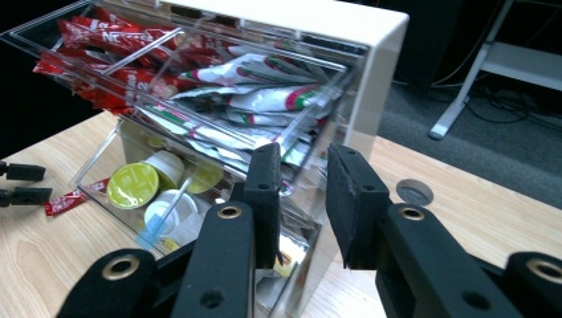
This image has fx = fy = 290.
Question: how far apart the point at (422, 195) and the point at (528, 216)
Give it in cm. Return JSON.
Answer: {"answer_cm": 12.8}

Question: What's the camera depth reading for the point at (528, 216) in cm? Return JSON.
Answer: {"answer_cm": 36.6}

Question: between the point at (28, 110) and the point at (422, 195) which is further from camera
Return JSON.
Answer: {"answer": "point at (28, 110)"}

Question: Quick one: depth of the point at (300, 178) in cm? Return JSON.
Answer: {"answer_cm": 14.8}

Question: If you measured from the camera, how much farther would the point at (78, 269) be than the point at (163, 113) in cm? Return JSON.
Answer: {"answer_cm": 13.3}

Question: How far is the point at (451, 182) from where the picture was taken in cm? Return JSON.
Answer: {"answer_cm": 41.0}

